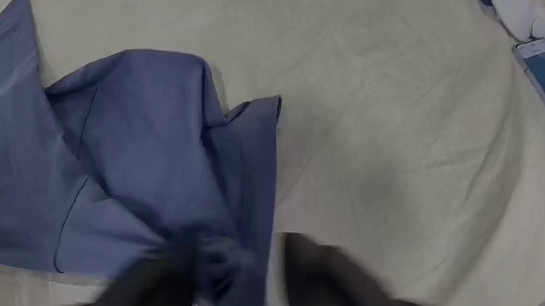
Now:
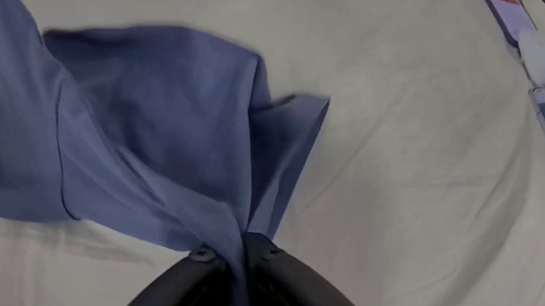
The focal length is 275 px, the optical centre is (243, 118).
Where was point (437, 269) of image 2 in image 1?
[426, 259]
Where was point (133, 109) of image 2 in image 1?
[101, 142]
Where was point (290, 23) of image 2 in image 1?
[242, 31]
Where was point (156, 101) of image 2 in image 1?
[120, 131]
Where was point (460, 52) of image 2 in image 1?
[426, 24]
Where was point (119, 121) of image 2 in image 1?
[90, 155]
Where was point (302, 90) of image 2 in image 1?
[255, 97]
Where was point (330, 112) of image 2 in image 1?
[284, 114]
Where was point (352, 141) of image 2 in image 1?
[313, 139]
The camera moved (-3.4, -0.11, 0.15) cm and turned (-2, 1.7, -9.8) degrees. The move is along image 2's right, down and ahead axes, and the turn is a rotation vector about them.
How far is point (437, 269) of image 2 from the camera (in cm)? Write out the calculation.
Match in image 1: (426, 259)
Lens distortion: too large to triangulate
Depth ≈ 12.5 cm
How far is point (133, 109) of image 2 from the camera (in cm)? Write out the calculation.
Match in image 1: (101, 142)
Lens distortion: too large to triangulate
Depth ≈ 17.8 cm
